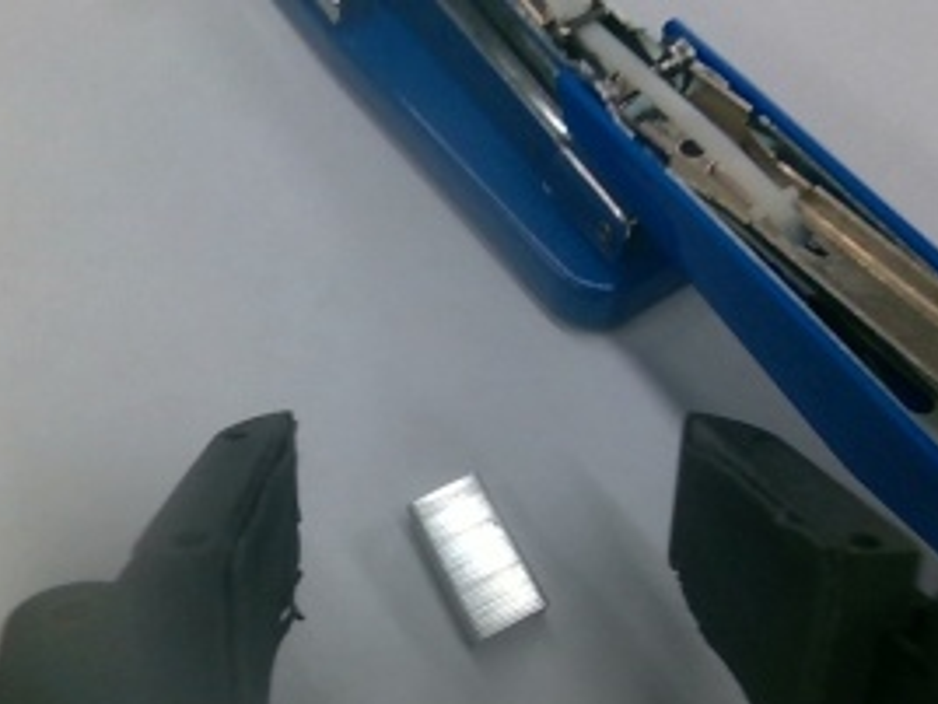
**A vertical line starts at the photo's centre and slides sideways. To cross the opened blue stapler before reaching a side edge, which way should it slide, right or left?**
right

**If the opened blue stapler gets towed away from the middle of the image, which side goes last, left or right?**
left

